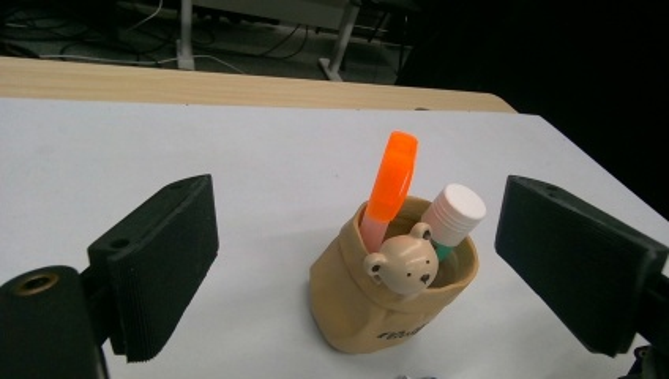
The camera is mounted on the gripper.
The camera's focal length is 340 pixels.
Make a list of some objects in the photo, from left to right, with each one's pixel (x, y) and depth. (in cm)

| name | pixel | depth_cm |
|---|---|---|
| beige pen holder | [355, 313] | 18.8 |
| orange highlighter | [393, 180] | 15.6 |

